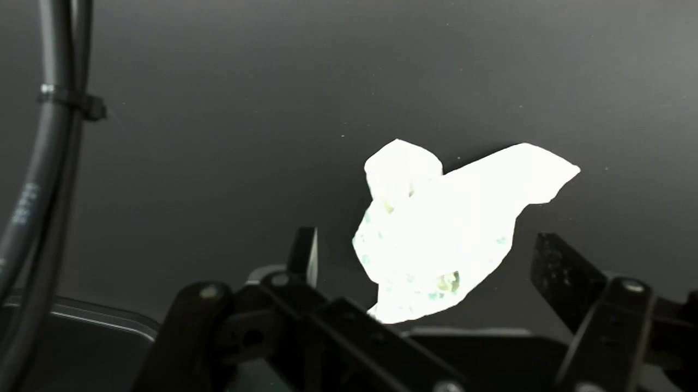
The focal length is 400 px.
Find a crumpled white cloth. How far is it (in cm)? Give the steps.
Pixel: (463, 218)
Edges: (374, 154), (500, 263)
Apparent size = sqrt((500 - 374)^2 + (263 - 154)^2) = 167 px
Actual size ≈ 17.0 cm
Distance = focal length * actual size / apparent size = 400 * 17.0 / 167 = 40.7 cm
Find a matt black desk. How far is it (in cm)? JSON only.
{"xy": [218, 164], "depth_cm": 43.7}
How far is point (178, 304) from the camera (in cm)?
10.2
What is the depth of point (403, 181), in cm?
40.8
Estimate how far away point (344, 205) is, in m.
0.44
